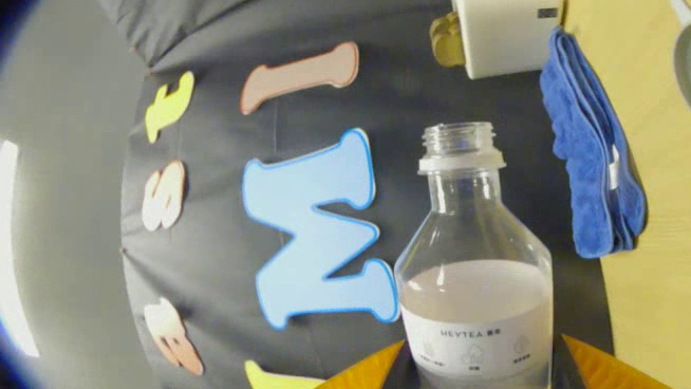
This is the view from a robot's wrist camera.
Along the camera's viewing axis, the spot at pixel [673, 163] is 19.9 centimeters out.
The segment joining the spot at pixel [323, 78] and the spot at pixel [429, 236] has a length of 65.8 centimeters.
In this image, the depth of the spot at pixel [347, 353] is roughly 56.0 centimeters.
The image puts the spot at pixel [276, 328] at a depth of 62.5 centimeters.
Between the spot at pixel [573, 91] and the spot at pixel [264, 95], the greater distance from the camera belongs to the spot at pixel [264, 95].
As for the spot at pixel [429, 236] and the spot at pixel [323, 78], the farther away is the spot at pixel [323, 78].
